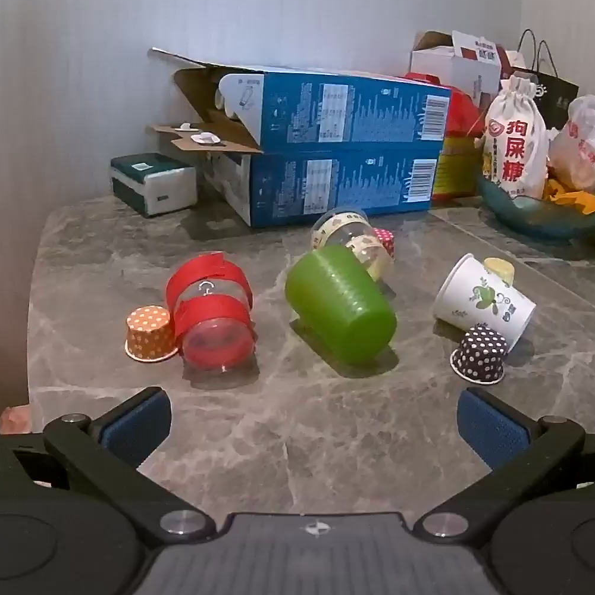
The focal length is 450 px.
In the picture, if the green plastic cup at 331,290 slid a little to the left, would the sideways gap between the green plastic cup at 331,290 and the white printed paper cup at 473,295 widen?
Yes.
Which side edge of the image is the green plastic cup at 331,290 not nearer to than the white printed paper cup at 473,295, left or right?
Right.
